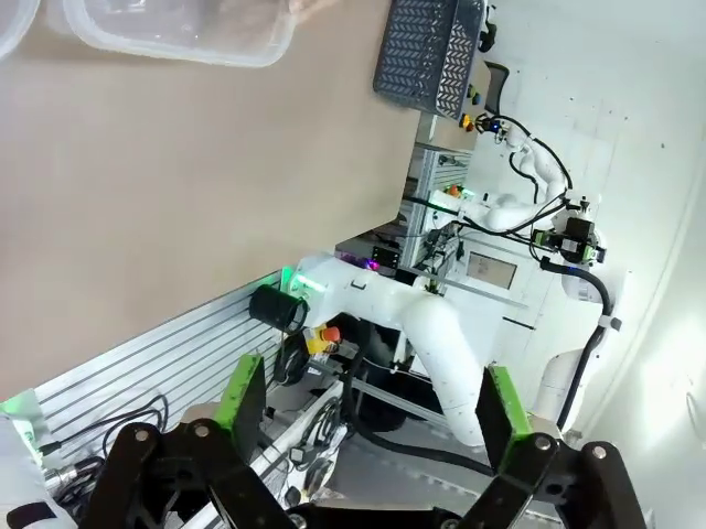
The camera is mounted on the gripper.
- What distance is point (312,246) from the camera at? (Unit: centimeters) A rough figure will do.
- Approximately 70 centimeters.
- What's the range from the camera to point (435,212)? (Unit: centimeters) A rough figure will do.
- Approximately 202 centimeters.
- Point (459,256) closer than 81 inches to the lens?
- No.
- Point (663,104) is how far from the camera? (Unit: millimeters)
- Approximately 2542 millimeters.
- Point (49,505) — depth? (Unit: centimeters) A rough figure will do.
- Approximately 27 centimeters.
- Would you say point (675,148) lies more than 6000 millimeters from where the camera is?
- No.
